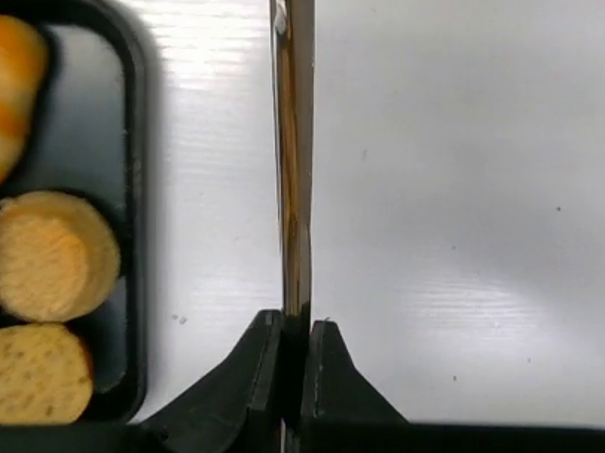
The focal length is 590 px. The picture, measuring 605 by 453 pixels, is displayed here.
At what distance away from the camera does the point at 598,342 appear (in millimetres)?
357

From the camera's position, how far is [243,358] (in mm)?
109

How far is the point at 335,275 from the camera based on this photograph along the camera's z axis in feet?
1.108

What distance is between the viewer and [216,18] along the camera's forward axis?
0.298 metres

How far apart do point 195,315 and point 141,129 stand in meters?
0.109

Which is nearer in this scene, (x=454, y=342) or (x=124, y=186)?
(x=124, y=186)

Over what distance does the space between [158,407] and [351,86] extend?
223 mm

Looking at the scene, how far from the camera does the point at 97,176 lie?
316mm

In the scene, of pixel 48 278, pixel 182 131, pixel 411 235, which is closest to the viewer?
pixel 48 278

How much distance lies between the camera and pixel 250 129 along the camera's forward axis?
31.3cm

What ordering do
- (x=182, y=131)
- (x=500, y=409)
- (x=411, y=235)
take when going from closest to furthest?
(x=182, y=131) < (x=411, y=235) < (x=500, y=409)

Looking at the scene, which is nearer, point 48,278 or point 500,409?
point 48,278

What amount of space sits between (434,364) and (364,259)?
0.276 ft

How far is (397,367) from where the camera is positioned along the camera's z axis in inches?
14.02

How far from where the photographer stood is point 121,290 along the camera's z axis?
33.2cm

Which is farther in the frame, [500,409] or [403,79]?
[500,409]

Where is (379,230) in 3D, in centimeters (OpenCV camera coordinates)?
(4.4, 0.3, 33.1)

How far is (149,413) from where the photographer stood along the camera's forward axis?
0.357 m

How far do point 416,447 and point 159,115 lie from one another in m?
0.297

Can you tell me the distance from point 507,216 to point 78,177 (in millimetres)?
238

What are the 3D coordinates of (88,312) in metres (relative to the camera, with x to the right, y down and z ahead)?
(-0.122, 0.050, 0.335)

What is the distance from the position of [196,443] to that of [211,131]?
0.849 ft

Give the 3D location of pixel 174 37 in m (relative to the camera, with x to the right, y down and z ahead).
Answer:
(-0.064, -0.094, 0.300)
